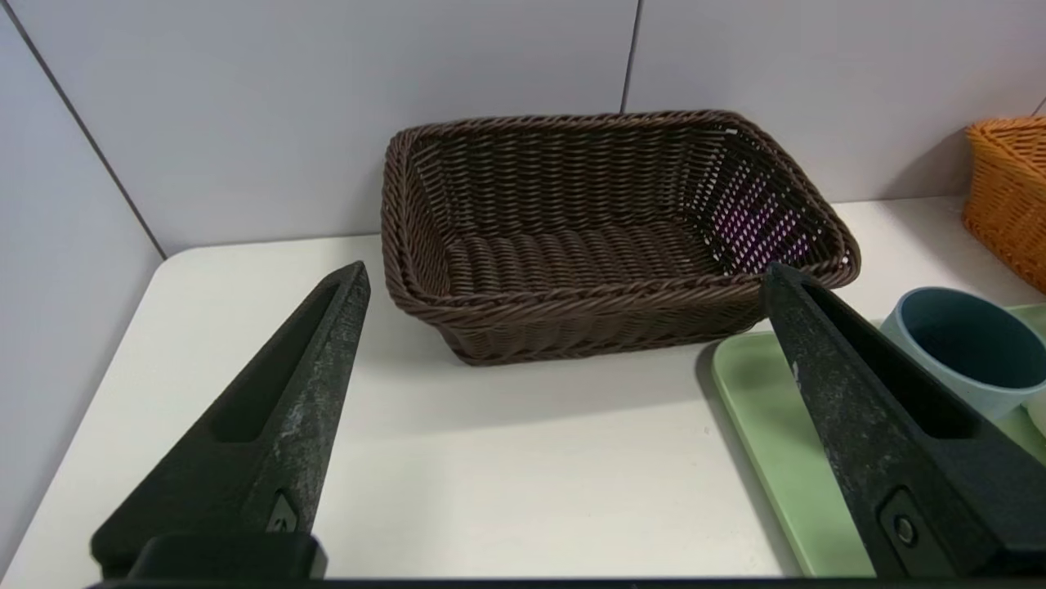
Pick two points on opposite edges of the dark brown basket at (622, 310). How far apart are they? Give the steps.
Real span ≈ 29.3 cm
Opposite edges: (382, 250), (835, 212)
Span in the image = √((835 - 382)² + (250 - 212)²) = 455 px
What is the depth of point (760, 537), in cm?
30.0
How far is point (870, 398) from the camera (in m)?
0.081
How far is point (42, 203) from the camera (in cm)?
33.0
